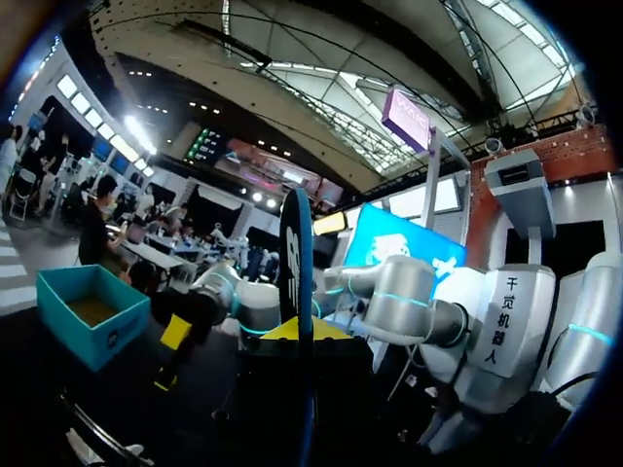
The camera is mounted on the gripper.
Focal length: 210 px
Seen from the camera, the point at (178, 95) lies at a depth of 4.10 m.
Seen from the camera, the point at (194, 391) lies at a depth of 0.40 m.
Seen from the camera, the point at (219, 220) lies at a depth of 5.60 m.
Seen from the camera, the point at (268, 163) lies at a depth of 6.14 m.
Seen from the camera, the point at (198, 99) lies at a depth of 4.39 m.
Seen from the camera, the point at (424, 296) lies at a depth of 0.35 m.
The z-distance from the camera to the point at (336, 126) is 5.21 m.
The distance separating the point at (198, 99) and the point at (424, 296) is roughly 6.81 m.
